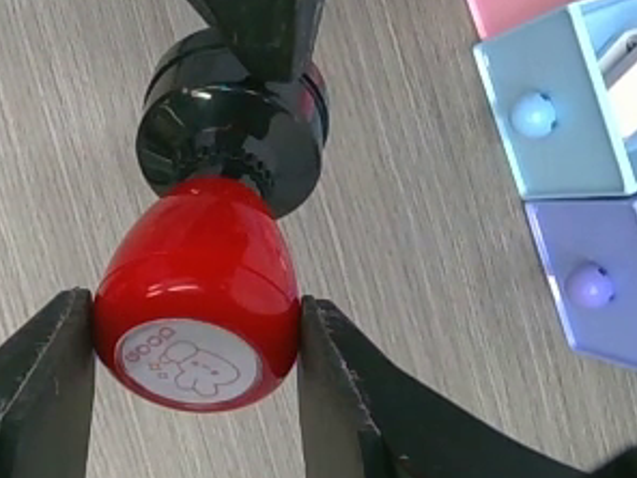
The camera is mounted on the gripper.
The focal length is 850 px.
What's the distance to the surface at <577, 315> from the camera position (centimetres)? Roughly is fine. Somewhere near 39 centimetres.
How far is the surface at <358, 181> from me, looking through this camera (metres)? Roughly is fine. About 0.37 metres from the camera.
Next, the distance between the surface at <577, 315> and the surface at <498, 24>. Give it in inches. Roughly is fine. Best guess: 5 inches.
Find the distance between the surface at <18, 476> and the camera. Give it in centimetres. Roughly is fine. The camera is 8 centimetres from the surface at <18, 476>.
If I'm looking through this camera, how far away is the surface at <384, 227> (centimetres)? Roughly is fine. Looks like 38 centimetres.
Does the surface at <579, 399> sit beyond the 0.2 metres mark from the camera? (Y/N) Y
